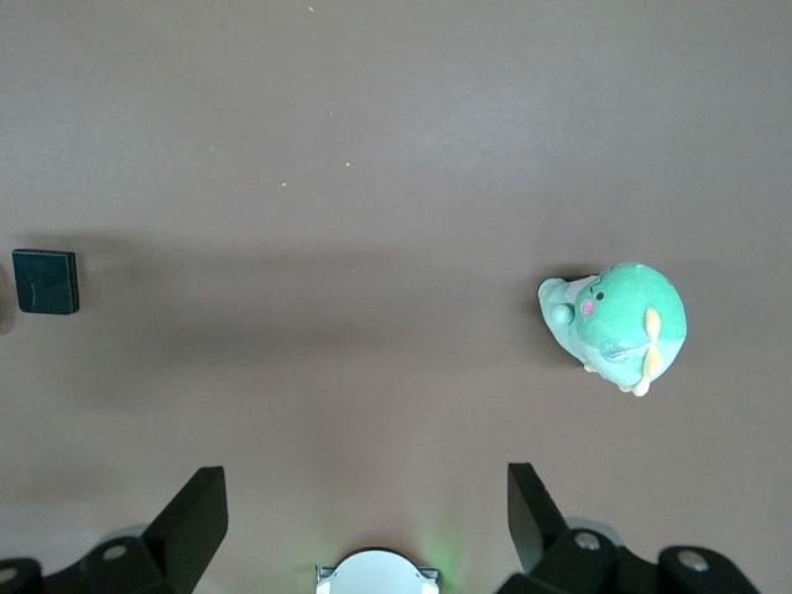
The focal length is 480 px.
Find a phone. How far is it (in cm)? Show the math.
Pixel: (47, 281)
Opposite edges: (45, 250), (45, 313)
Span in pixels = 313 - 250 = 63 px
Physical span: about 8.5 cm
Depth = focal length * physical span / span in pixels = 480 * 8.5 / 63 = 64.8 cm
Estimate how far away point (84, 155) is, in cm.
59.8
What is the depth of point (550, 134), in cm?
57.7
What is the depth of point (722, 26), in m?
0.543
